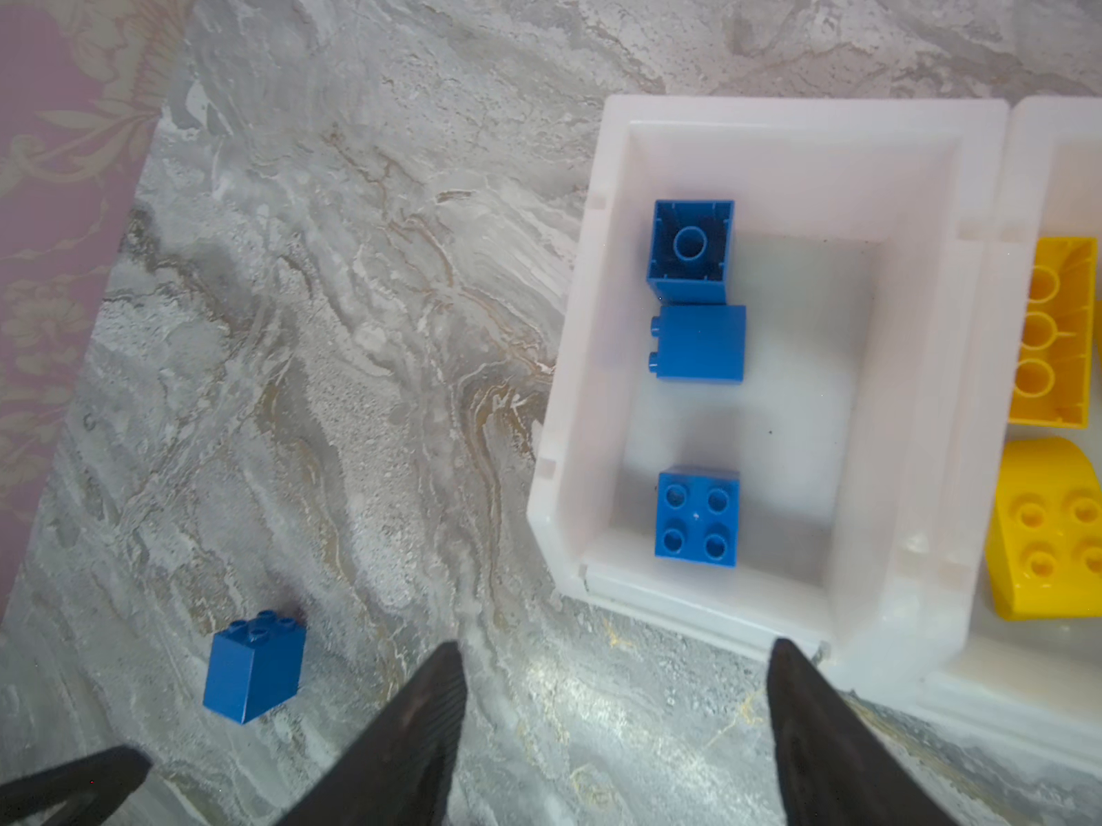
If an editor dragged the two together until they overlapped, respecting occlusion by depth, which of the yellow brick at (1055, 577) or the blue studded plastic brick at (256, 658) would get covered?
the blue studded plastic brick
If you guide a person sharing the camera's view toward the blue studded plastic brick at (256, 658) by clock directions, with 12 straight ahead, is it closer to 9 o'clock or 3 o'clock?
9 o'clock
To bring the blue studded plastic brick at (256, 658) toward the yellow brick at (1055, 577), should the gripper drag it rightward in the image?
yes
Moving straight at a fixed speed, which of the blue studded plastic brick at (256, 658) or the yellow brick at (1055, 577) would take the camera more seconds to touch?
the blue studded plastic brick
